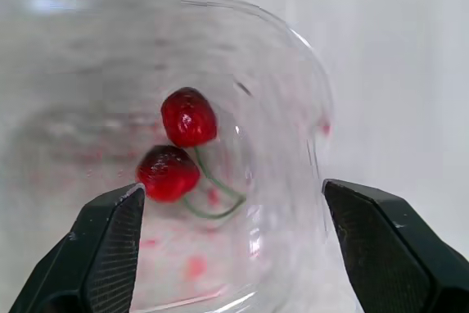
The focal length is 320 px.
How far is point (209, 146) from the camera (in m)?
0.18
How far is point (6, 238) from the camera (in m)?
0.15
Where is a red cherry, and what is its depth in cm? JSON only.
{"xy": [187, 114], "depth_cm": 15.2}
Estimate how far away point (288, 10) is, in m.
0.20
